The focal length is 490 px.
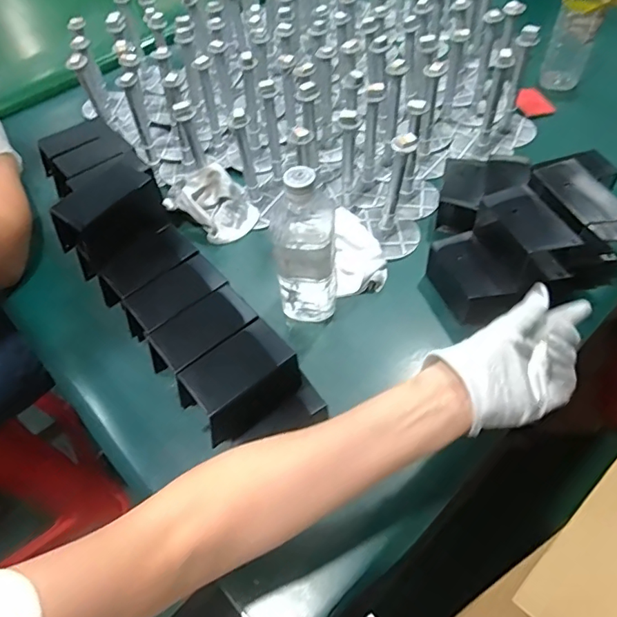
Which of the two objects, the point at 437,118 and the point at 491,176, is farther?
the point at 437,118

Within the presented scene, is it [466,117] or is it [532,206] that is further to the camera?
[466,117]

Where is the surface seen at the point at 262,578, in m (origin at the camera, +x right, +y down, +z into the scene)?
(-0.041, 0.240, 0.433)

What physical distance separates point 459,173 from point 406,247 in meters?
0.13

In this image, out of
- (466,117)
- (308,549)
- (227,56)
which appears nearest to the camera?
(308,549)

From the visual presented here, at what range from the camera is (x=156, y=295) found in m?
0.49

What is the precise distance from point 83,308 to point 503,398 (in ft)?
1.62

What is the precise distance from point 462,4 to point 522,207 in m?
0.42

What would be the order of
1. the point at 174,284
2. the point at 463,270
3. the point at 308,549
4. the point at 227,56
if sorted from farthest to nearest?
the point at 227,56 > the point at 463,270 > the point at 174,284 > the point at 308,549

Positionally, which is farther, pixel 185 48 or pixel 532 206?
pixel 185 48

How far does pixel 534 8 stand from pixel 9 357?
1421 mm

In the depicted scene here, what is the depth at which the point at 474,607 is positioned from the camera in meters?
0.73

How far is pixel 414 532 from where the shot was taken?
17.79 inches

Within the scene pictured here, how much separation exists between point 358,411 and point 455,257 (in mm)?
276

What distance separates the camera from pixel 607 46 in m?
0.97

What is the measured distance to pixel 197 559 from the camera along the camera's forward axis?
0.33m

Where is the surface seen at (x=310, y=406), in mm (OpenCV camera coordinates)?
(2, 95, 469)

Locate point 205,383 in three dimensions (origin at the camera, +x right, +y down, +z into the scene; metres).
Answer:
(-0.090, 0.066, 0.427)

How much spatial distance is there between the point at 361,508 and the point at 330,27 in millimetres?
677

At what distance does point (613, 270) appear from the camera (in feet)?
2.00

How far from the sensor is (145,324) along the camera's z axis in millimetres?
468

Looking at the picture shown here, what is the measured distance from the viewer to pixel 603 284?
1.966 feet

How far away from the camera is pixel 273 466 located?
14.09 inches
